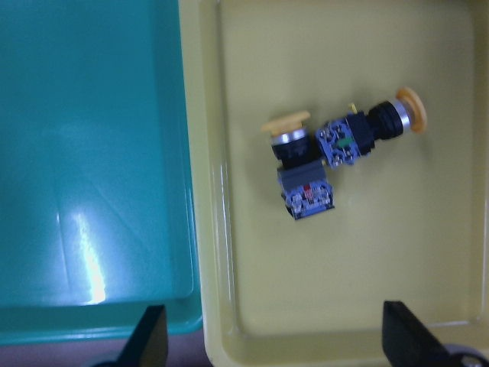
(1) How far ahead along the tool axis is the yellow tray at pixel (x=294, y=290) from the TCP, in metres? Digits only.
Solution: 0.140
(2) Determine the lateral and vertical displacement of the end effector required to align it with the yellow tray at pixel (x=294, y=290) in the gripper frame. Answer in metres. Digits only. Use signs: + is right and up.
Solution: [+0.029, -0.050]
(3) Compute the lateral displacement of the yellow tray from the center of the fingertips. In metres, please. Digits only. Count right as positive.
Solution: +0.029
